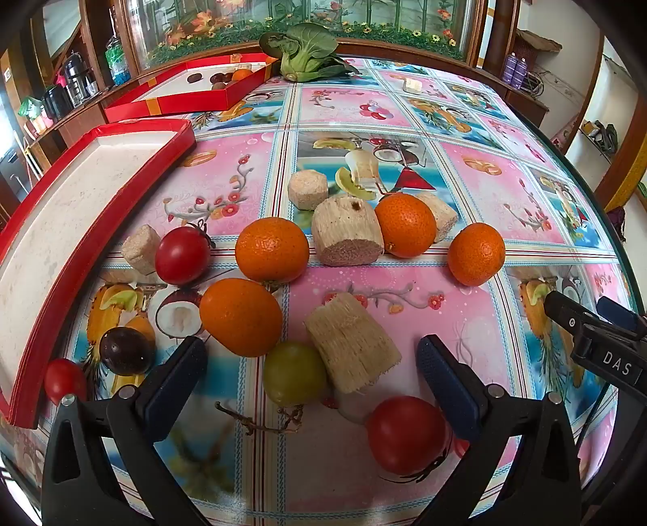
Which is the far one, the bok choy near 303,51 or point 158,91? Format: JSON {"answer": "point 158,91"}
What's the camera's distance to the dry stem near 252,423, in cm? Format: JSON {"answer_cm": 9}
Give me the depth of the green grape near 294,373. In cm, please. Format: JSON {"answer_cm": 9}
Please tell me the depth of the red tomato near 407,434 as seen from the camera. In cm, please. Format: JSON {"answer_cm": 7}
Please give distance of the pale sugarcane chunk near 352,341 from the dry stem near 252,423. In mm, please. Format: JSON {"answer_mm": 59}
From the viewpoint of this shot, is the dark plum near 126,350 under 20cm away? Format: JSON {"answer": true}
